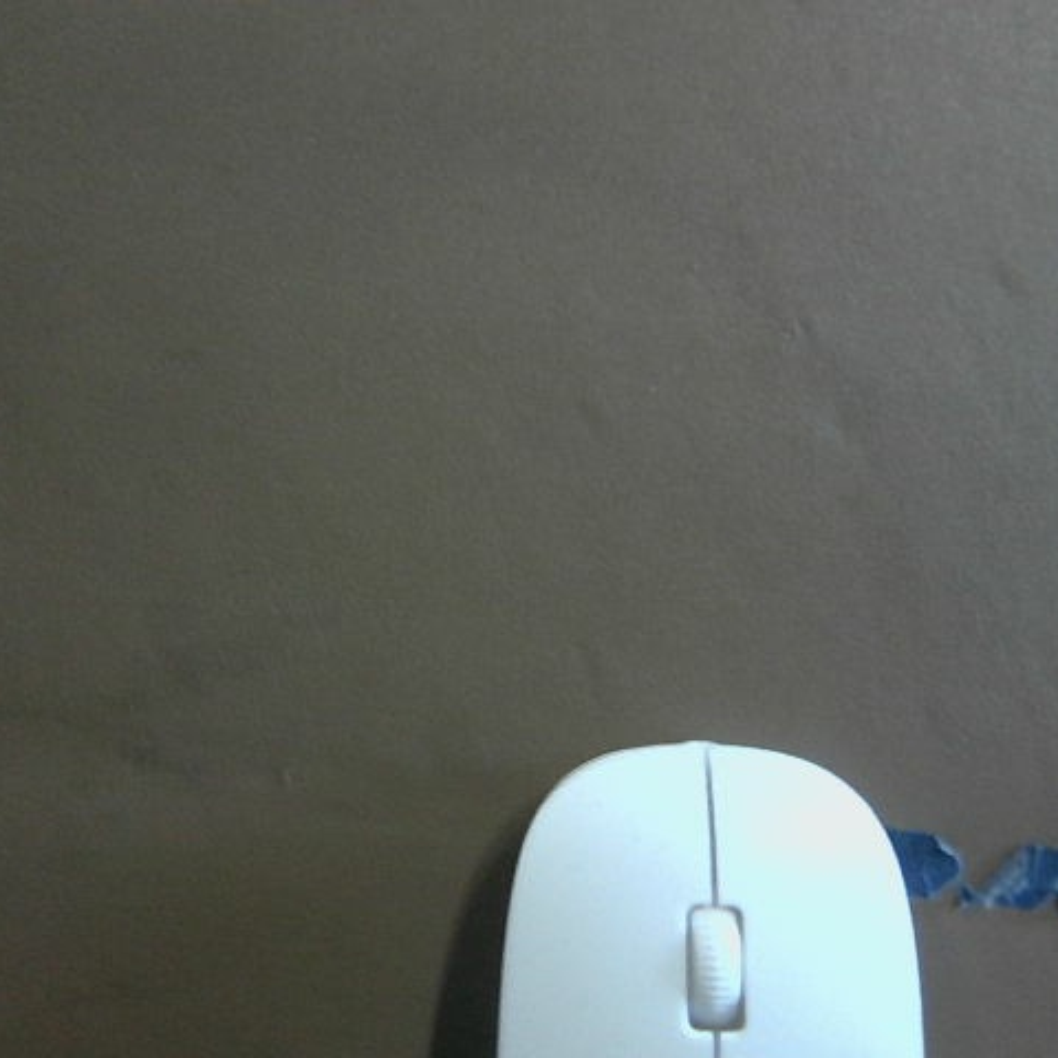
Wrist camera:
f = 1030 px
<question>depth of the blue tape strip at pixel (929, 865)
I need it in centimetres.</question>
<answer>15.5 centimeters</answer>
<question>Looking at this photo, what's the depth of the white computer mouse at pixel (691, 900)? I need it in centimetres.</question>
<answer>13.6 centimeters</answer>
